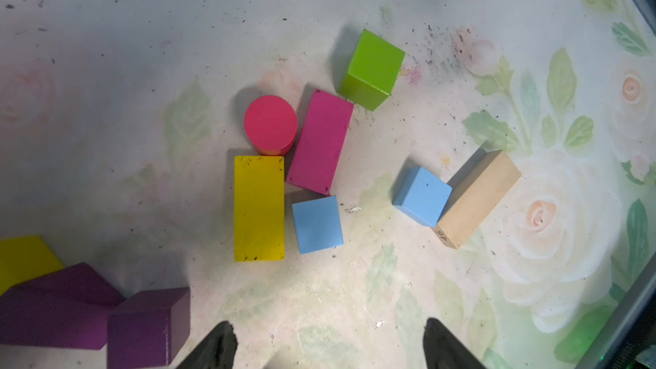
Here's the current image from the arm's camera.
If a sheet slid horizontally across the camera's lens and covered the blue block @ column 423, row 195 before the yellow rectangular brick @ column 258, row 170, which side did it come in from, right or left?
Right.

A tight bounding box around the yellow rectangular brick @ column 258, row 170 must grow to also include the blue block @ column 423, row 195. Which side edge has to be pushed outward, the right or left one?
Right.

